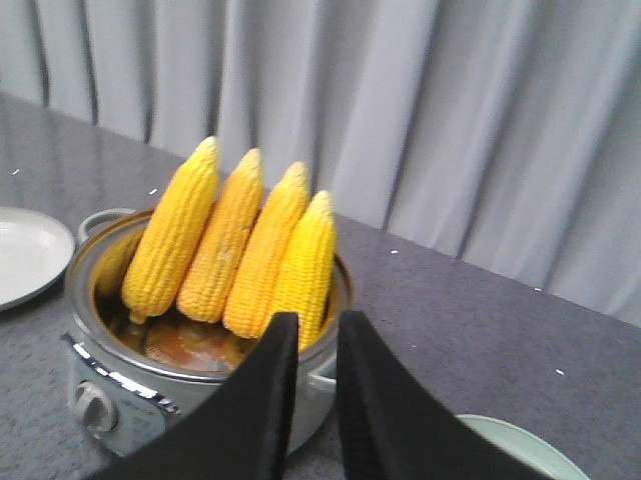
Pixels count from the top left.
Prompt: Is it true that the corn is anywhere but the right half of the image?
(1) yes
(2) no
Response: (1)

Prompt: If x were measured rightward from the left edge, which of the corn and the image centre would have the higher x, the centre or the object?
(1) the object
(2) the centre
Response: (2)

